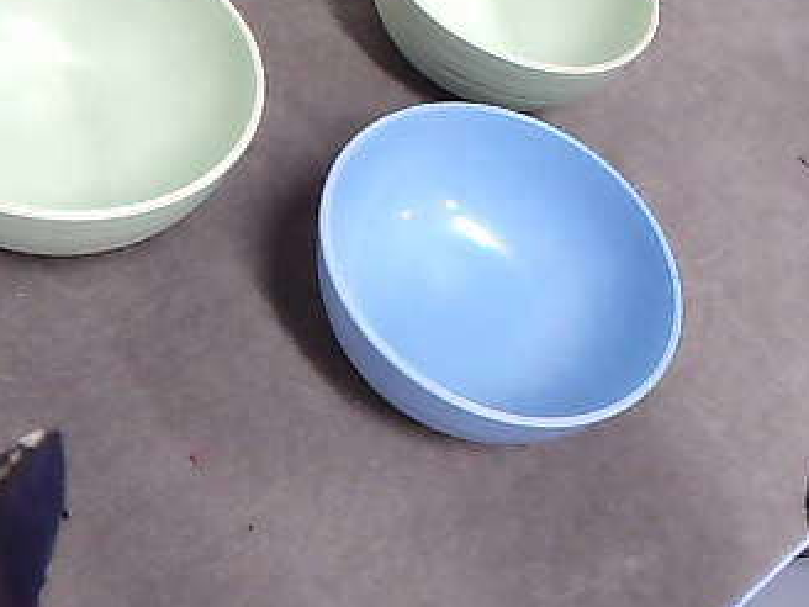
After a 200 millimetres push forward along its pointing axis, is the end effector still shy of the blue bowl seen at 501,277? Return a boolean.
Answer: true
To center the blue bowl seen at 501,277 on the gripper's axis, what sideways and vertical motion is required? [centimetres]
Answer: 2.3 centimetres to the right, then 10.0 centimetres down
